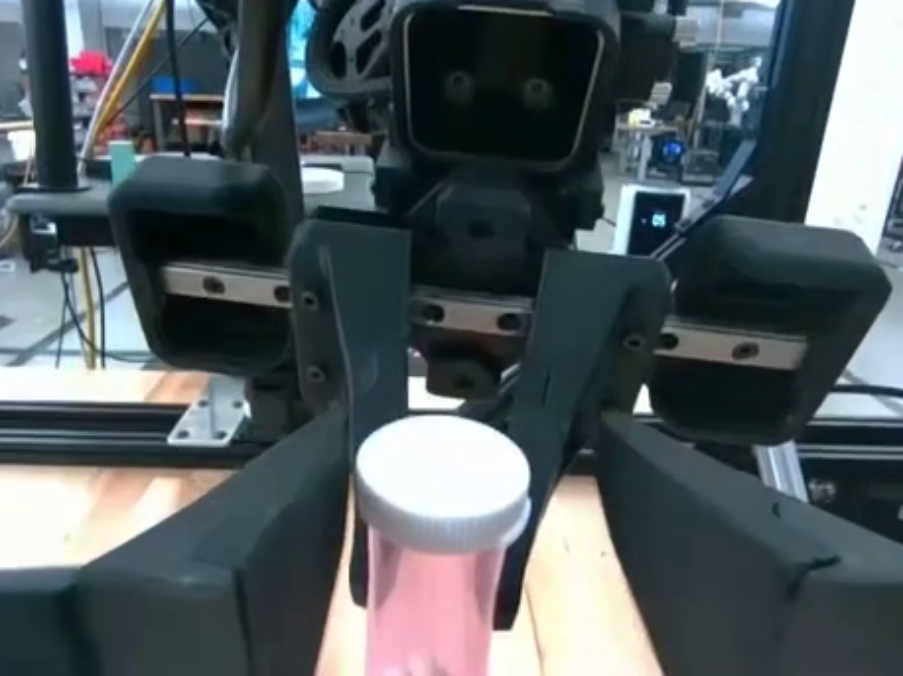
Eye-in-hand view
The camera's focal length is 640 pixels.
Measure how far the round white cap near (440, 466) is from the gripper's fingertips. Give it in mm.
17 millimeters
